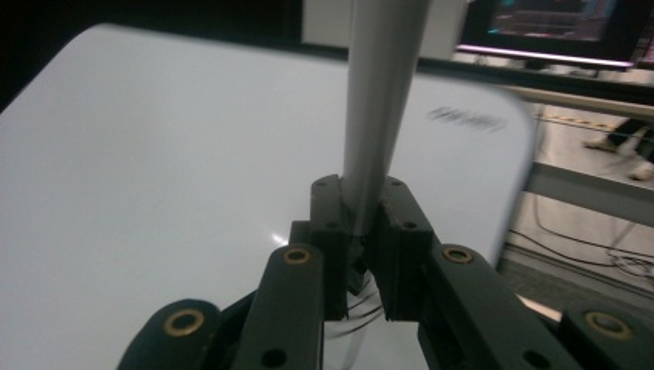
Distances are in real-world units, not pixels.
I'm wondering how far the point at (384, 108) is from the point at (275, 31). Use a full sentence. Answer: The straight-line distance between the point at (275, 31) and the point at (384, 108) is 146.8 cm.
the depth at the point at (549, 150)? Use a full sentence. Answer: The estimated depth of the point at (549, 150) from the camera is 239.2 cm.
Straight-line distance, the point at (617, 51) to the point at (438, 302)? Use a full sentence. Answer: A straight line from the point at (617, 51) to the point at (438, 302) would be 162.2 cm long.
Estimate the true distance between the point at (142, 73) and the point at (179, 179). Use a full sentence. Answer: The segment joining the point at (142, 73) and the point at (179, 179) has a length of 11.9 cm.
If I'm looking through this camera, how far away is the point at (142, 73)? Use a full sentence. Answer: Seen from the camera, the point at (142, 73) lies at a depth of 25.5 cm.
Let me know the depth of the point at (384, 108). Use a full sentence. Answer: The camera sees the point at (384, 108) at a depth of 6.4 cm.
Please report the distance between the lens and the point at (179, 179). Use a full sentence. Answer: The photo places the point at (179, 179) at a depth of 19.0 cm.
